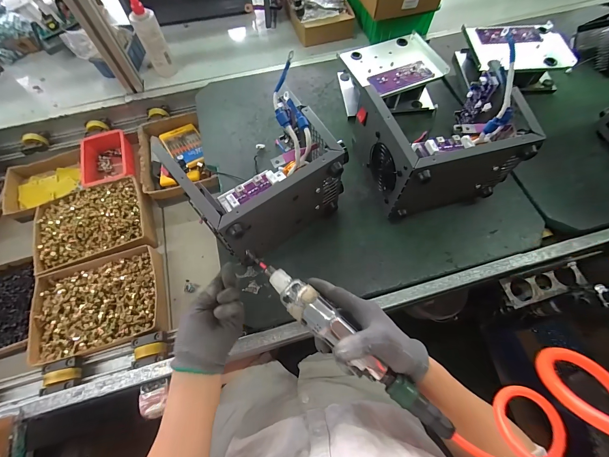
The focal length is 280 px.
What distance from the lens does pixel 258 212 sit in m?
0.380

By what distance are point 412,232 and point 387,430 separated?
30.5 cm

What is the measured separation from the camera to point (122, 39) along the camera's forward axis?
0.677 m

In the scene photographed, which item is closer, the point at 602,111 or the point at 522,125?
the point at 522,125

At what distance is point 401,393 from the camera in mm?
305

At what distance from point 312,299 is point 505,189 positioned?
451 millimetres

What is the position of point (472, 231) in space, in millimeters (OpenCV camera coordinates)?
(311, 6, 515)

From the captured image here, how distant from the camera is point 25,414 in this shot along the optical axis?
1.341 ft

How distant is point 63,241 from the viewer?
1.834 ft

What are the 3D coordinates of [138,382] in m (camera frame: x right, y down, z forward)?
(-0.250, 0.233, 0.423)

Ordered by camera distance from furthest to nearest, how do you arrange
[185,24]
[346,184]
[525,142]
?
[185,24]
[346,184]
[525,142]

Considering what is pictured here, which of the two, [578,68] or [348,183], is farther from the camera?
[578,68]

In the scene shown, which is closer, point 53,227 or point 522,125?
point 522,125

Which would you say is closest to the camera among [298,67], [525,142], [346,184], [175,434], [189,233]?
[175,434]

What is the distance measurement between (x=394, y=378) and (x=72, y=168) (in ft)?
2.780

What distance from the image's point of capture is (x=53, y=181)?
66.7 centimetres

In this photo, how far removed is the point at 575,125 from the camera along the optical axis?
579 millimetres

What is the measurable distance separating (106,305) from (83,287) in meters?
0.059

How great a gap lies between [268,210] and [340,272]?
0.579ft

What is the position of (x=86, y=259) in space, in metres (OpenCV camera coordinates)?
(-0.425, 0.061, 0.547)

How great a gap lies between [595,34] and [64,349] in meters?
1.255

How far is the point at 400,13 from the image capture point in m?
0.663

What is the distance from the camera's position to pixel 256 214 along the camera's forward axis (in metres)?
0.383
